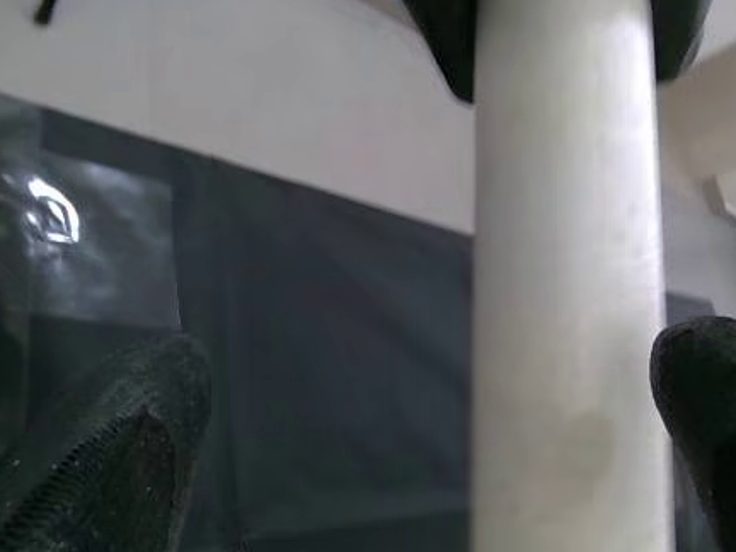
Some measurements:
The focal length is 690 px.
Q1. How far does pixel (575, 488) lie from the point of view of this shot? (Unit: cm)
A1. 10.0 centimeters

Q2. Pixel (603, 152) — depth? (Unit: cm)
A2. 10.8 centimeters

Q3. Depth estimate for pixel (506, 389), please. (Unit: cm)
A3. 10.6 centimeters

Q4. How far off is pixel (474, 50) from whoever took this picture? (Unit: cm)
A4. 12.4 centimeters

